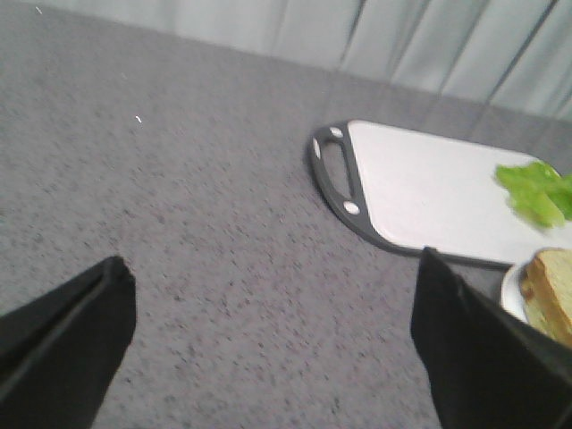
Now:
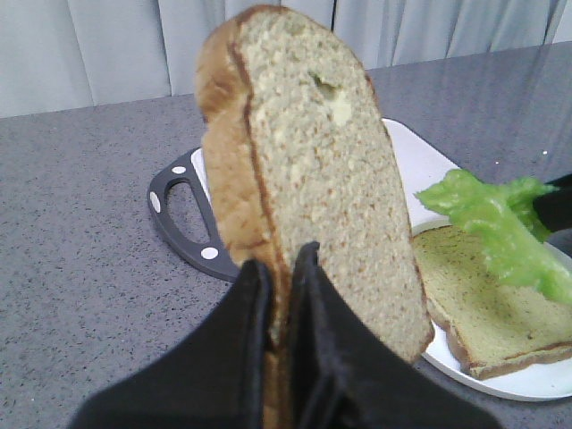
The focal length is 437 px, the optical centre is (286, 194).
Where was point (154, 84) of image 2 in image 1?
[329, 57]
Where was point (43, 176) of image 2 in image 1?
[223, 96]
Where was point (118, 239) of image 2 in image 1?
[274, 167]
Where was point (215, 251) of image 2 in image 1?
[357, 208]
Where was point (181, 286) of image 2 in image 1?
[320, 223]
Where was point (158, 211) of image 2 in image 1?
[319, 158]
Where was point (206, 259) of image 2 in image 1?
[348, 212]
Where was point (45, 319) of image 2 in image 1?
[207, 202]
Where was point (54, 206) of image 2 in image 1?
[228, 122]
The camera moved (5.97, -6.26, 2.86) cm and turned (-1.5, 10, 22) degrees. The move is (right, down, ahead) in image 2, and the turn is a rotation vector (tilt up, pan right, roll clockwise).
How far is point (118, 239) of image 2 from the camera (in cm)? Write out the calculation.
In image 1: (274, 167)
Lens distortion: small
Corrected for the turn = (274, 167) rotated by (1.5, -10, -22) degrees = (187, 176)
Disparity in x = 187 - 118 = 69 px
Pixels from centre = 187 - 286 = -99 px
Depth = (focal length * move right - pixels from centre * move ahead) / disparity = (437 * 5.97 - (-99) * 2.86) / 69 = (2608.89 - (-283.14)) / 69 = 2892.03 / 69 = 41.9 cm
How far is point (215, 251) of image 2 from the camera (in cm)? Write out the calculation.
In image 1: (357, 208)
Lens distortion: small
Corrected for the turn = (357, 208) rotated by (1.5, -10, -22) degrees = (280, 184)
Disparity in y = 184 - 251 = -67 px
Pixels from centre = 184 - 194 = -10 px
Depth = (focal length * move down - pixels from centre * move ahead) / disparity = (437 * (-6.26) - (-10) * 2.86) / (-67) = (-2735.62 - (-28.6)) / (-67) = -2707.02 / (-67) = 40.4 cm
